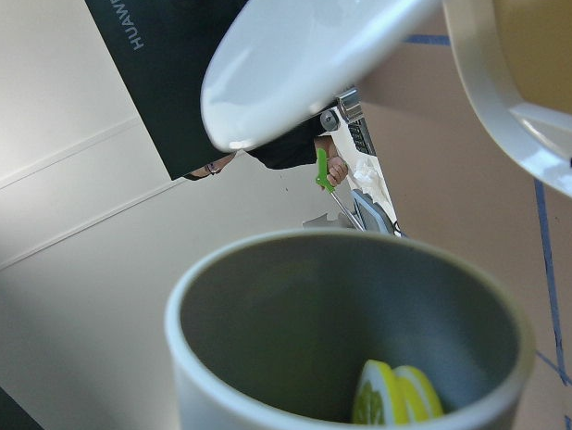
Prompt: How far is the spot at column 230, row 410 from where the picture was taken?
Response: Somewhere near 9.5 centimetres.

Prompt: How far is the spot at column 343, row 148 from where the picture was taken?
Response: Somewhere near 140.5 centimetres.

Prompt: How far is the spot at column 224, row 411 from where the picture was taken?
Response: Somewhere near 9.6 centimetres.

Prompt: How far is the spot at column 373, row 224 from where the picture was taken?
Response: Somewhere near 137.1 centimetres.

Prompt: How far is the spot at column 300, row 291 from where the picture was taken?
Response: Somewhere near 15.5 centimetres.

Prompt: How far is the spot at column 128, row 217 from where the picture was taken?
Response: Somewhere near 266.0 centimetres.

